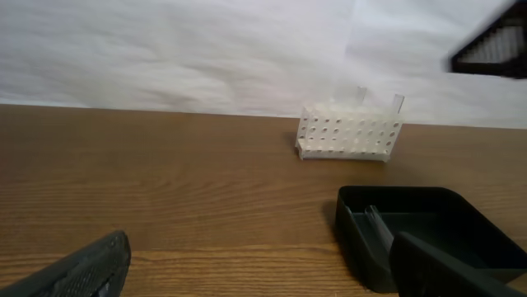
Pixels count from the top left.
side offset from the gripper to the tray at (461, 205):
Right by 274 millimeters
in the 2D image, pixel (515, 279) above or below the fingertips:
Below
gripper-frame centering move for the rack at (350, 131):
Right by 156 millimeters, down by 111 millimeters
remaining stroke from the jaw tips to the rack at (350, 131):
381 millimeters
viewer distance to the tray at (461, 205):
365 millimeters
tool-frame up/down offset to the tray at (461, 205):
Down by 157 millimeters
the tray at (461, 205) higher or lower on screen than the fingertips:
Higher
